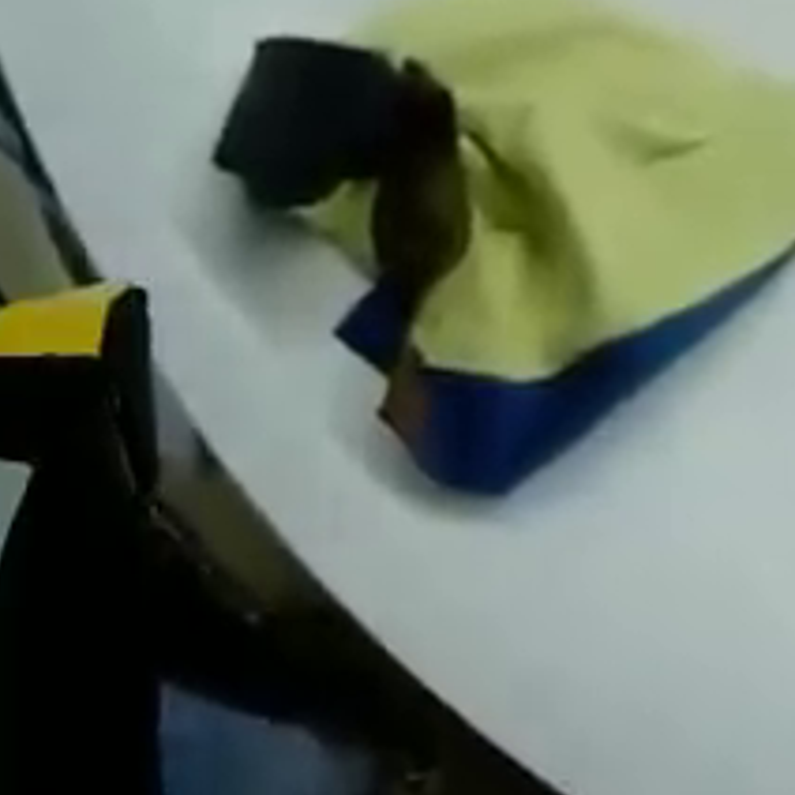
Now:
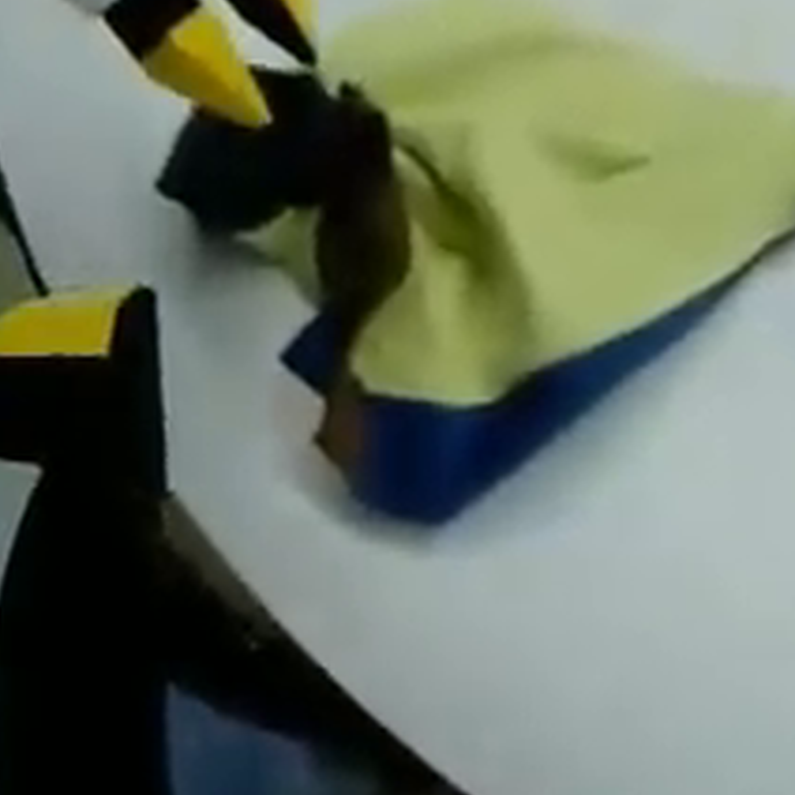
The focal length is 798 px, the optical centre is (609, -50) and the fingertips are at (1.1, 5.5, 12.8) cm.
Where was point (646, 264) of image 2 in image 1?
[698, 246]
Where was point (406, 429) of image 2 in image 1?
[467, 401]
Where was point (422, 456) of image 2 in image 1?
[482, 429]
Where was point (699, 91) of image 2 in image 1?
[743, 81]
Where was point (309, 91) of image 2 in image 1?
[372, 67]
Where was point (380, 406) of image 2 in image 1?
[441, 379]
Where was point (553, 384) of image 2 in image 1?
[610, 361]
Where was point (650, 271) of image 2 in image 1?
[702, 254]
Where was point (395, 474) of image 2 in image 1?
[456, 446]
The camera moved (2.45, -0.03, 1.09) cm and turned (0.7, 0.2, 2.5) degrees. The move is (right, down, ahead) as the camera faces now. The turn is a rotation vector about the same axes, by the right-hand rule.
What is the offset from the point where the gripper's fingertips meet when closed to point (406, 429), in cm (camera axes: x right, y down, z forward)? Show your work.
Match in image 1: (467, 401)
Lens distortion: too large to triangulate
Depth ≈ 22.2 cm
Right of the camera ≈ -6.7 cm
Down from the camera ≈ 15.8 cm
Offset = (right, down, depth) − fingertips = (-6.7, 15.8, 22.2) − (1.1, 5.5, 12.8) = (-7.8, 10.3, 9.4) cm
Would the fingertips close on that exact spot? no
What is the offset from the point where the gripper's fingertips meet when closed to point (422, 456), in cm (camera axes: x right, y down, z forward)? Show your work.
Match in image 1: (482, 429)
Lens distortion: too large to triangulate
Depth ≈ 21.4 cm
Right of the camera ≈ -6.0 cm
Down from the camera ≈ 16.3 cm
Offset = (right, down, depth) − fingertips = (-6.0, 16.3, 21.4) − (1.1, 5.5, 12.8) = (-7.1, 10.8, 8.6) cm
Would the fingertips close on that exact spot? no
